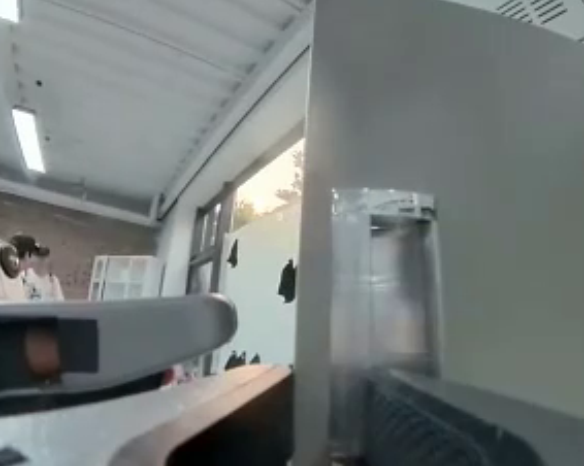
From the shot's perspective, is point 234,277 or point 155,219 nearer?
point 234,277

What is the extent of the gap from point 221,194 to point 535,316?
3375 mm

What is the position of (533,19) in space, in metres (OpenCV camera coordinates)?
(0.236, -0.216, 0.218)

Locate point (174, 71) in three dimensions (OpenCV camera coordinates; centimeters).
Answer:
(-89.1, -117.7, 211.2)

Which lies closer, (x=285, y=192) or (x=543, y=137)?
(x=543, y=137)

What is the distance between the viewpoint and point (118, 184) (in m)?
3.98

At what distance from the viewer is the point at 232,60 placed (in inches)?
79.34

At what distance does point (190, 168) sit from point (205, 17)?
1.72 m

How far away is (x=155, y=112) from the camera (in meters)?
2.58

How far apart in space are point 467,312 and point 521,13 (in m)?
0.33

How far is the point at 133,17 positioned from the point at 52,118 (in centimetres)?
163.9

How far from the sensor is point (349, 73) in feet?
0.44

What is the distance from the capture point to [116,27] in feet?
5.64

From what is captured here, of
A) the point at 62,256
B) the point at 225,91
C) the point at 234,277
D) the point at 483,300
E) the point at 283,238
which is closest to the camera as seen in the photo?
the point at 483,300

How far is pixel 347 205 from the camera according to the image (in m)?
0.12

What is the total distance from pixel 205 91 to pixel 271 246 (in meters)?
1.32

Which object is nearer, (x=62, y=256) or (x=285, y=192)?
(x=285, y=192)

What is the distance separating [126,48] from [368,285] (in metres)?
2.50

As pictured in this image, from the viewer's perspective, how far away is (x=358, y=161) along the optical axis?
0.407 ft

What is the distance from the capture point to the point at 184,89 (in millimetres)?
2311

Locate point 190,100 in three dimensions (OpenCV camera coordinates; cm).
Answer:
(-84.6, -107.6, 241.8)

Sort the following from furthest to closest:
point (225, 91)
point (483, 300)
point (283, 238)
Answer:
point (225, 91), point (283, 238), point (483, 300)

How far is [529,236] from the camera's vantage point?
0.11 meters
